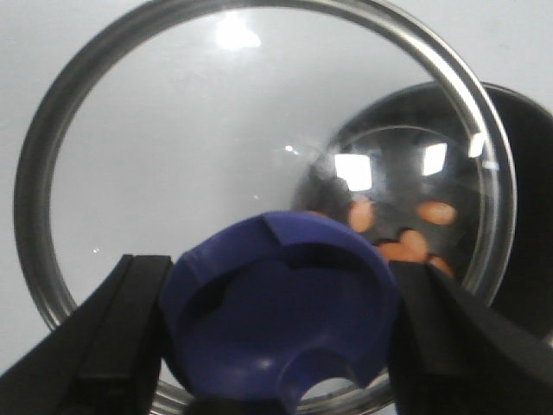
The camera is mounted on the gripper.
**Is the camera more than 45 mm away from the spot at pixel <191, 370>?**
yes

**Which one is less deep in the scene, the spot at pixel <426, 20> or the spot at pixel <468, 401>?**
spot at pixel <468, 401>

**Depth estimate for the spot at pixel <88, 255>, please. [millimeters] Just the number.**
307

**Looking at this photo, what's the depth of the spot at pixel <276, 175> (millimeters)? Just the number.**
313

